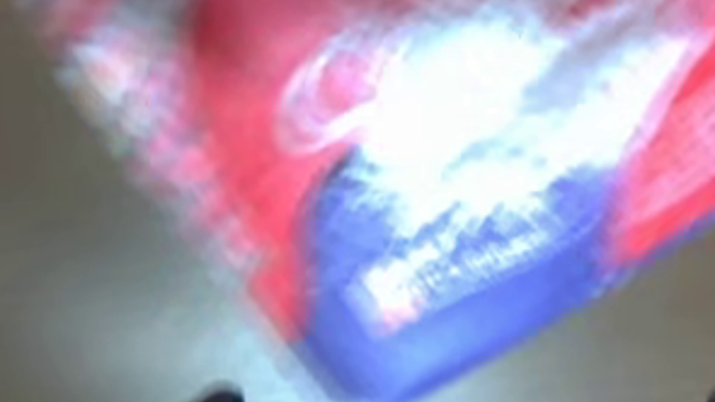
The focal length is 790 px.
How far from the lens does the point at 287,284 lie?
155 millimetres

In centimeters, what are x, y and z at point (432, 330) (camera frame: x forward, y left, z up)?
(15.8, -1.5, -2.6)

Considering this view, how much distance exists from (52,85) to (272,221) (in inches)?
3.16

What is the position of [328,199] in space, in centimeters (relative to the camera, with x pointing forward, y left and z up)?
(14.5, 0.5, 0.0)

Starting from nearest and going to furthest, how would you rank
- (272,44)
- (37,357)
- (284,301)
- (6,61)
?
(272,44)
(284,301)
(6,61)
(37,357)

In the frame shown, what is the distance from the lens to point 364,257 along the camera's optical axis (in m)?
0.15

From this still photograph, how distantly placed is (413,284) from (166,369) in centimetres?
10.1

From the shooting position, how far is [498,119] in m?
0.14

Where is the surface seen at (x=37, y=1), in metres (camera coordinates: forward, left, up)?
(0.189, 0.073, 0.046)

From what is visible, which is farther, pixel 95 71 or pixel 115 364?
pixel 115 364

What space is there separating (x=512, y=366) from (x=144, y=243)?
0.364 ft

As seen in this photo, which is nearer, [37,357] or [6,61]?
[6,61]

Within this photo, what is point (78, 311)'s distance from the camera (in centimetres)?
21.9

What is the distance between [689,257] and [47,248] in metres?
0.18

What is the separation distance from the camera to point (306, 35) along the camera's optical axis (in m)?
0.13

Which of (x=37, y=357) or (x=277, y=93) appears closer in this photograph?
(x=277, y=93)

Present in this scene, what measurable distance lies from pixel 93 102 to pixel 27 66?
0.02 metres

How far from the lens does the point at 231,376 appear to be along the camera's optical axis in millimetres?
230

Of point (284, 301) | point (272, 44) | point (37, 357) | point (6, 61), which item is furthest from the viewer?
point (37, 357)

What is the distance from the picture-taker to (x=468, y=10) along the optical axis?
0.435 ft

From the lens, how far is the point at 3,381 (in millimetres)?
225

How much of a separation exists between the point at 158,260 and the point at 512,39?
0.12 metres

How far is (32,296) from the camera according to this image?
21.7 cm
